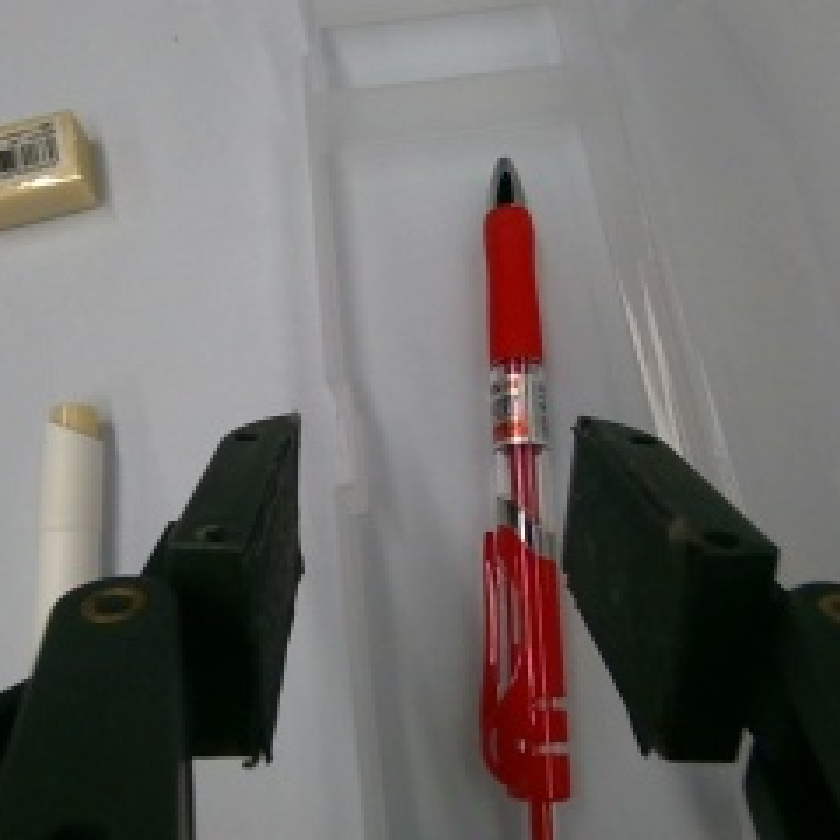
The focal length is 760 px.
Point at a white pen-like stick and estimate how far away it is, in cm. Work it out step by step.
Pixel: (75, 428)
Edge pixels: (39, 517), (99, 519)
Apparent span = √((99 − 39)² + (519 − 517)²) = 60 px
Actual span ≈ 1.2 cm
Depth = focal length × actual span / apparent span = 760 × 1.2 / 60 = 15.2 cm
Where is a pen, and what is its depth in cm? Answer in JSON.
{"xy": [523, 691], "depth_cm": 14.3}
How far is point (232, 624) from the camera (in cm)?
7.4
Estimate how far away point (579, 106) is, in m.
0.196
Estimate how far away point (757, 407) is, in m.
0.167
